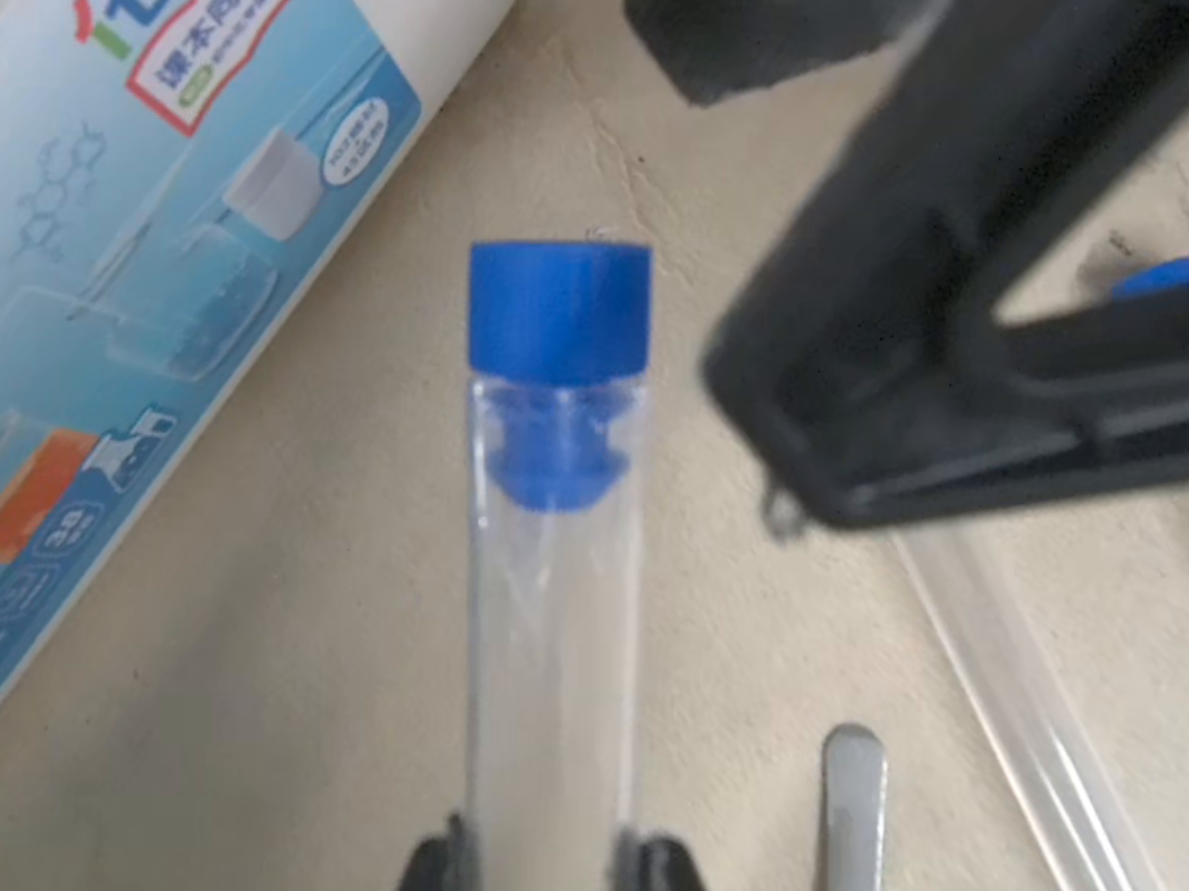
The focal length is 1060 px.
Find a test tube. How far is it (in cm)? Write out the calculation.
Location: (560, 297)
Edge pixels: (470, 758), (634, 760)
Size in the image = sqrt((634 - 470)**2 + (760 - 758)**2) = 164 px
Real size ~ 1.3 cm
Distance = focal length * real size / size in the image = 1060 * 1.3 / 164 = 8.4 cm
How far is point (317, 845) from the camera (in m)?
0.206
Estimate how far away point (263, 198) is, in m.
0.191
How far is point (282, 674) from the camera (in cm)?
21.6
